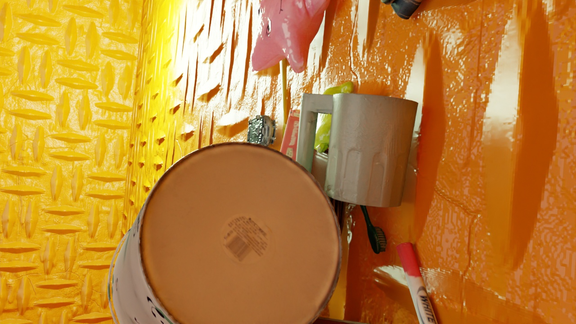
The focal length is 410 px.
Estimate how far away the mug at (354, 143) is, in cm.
42.6
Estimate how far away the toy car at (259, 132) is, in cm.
71.6
